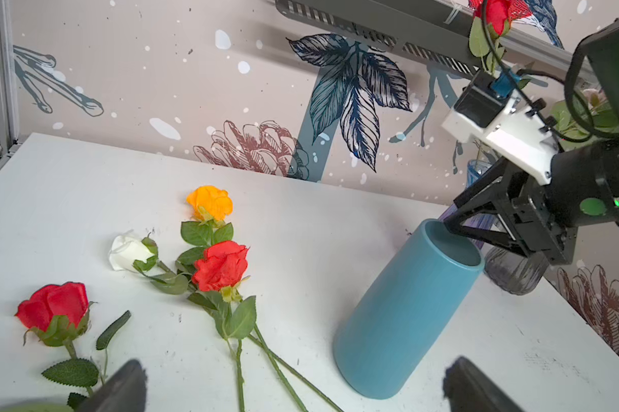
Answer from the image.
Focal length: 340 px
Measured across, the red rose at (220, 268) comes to 66 millimeters.
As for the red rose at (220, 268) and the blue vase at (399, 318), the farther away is the red rose.
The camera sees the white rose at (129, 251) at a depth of 444 millimeters.
